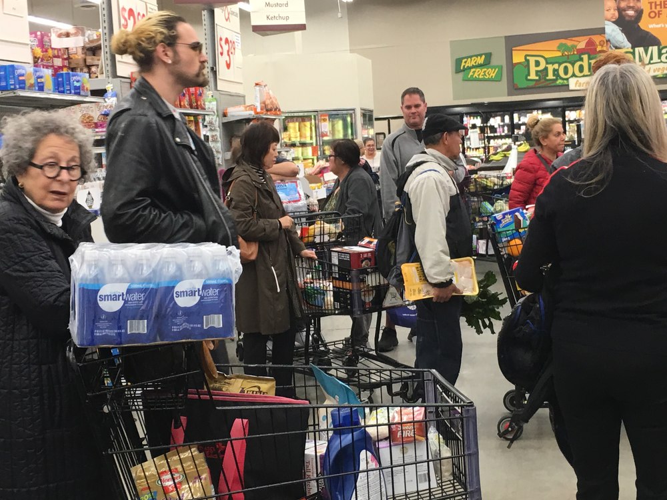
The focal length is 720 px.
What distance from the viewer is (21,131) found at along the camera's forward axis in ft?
6.50

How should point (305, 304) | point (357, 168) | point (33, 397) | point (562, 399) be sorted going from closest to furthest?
point (33, 397) < point (562, 399) < point (305, 304) < point (357, 168)

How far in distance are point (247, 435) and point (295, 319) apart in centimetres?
255

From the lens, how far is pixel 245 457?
1.83 metres

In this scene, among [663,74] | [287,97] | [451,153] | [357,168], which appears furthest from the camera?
[663,74]

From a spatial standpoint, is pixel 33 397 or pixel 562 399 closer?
pixel 33 397

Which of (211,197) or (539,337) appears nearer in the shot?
(211,197)

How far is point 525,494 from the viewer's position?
331cm

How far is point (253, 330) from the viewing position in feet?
13.7

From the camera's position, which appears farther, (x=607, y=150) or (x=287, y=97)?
(x=287, y=97)

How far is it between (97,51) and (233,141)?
1.32 m

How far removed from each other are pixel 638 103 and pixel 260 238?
7.81 ft

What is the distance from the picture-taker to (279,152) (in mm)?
8633

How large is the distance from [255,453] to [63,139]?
1026mm

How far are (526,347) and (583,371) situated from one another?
55cm

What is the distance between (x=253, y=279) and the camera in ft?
13.6

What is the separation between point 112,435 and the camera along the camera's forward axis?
5.65ft

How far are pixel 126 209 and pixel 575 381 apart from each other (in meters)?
1.40

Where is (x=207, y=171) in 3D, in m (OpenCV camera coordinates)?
(-0.39, -0.24, 2.23)

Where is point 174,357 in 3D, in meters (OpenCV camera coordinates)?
(-0.38, 0.26, 1.74)

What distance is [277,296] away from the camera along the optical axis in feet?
13.6

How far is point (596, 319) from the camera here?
2.10 metres

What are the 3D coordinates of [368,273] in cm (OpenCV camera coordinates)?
(21, 14, 438)
